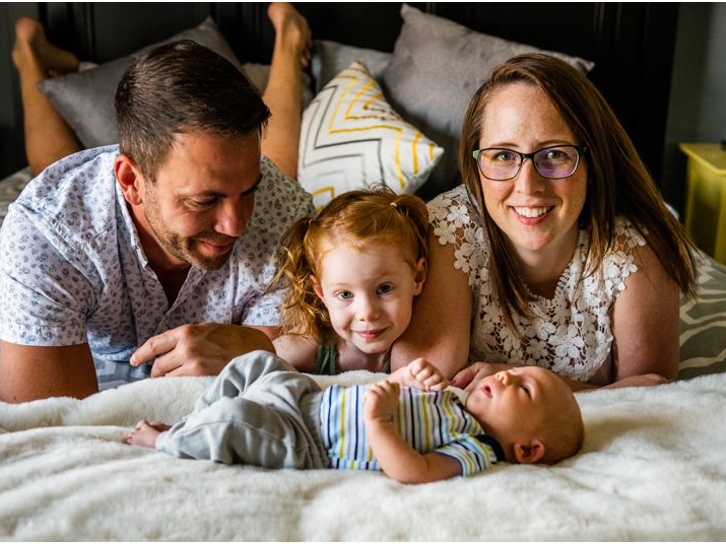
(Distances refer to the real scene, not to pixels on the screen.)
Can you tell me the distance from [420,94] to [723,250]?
1.28 metres

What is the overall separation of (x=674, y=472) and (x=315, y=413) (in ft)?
1.79

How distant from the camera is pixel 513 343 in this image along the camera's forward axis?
64.6 inches

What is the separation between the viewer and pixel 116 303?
64.0 inches

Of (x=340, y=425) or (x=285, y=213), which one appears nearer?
(x=340, y=425)

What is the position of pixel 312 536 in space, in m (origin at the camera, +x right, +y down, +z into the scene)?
(-0.07, 0.34, 0.97)

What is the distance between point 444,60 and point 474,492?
74.3 inches

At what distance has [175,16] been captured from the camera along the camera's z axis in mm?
2872

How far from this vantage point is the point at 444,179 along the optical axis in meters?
2.53

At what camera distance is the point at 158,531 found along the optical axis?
934 millimetres

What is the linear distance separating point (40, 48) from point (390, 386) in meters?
2.21

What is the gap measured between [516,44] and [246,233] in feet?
4.62

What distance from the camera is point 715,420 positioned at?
1.28 m

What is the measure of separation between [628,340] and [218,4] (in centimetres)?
205

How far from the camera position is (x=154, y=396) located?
1358 mm

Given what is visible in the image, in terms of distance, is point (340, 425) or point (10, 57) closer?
point (340, 425)

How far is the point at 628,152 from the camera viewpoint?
5.10 ft

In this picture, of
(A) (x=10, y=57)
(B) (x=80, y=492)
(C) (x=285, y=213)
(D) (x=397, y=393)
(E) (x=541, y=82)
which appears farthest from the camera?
(A) (x=10, y=57)

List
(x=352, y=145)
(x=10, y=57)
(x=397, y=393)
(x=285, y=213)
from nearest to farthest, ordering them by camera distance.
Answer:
(x=397, y=393) → (x=285, y=213) → (x=352, y=145) → (x=10, y=57)

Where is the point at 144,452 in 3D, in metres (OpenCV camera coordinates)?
(-0.34, 0.28, 1.16)

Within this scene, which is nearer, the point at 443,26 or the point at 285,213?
the point at 285,213

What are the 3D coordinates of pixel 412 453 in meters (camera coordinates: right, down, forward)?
(0.07, 0.27, 1.11)

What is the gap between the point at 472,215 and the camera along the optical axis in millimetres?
1632
